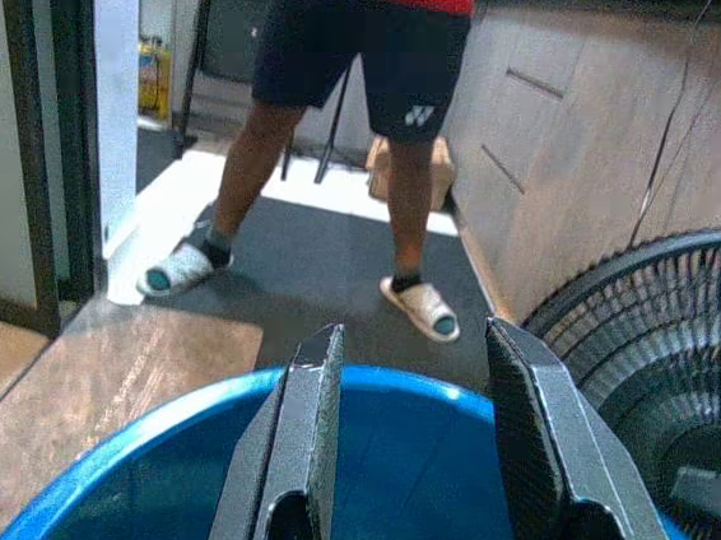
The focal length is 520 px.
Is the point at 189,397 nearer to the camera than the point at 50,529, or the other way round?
point at 50,529
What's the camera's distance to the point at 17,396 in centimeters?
83.2
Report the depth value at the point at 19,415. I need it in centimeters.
80.4
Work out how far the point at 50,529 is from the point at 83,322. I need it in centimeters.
95.9
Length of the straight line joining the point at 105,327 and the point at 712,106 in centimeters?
111.3
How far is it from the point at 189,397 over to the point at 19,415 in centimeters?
76.9
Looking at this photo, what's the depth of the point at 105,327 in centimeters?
101.0
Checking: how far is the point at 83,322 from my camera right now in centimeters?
101.1
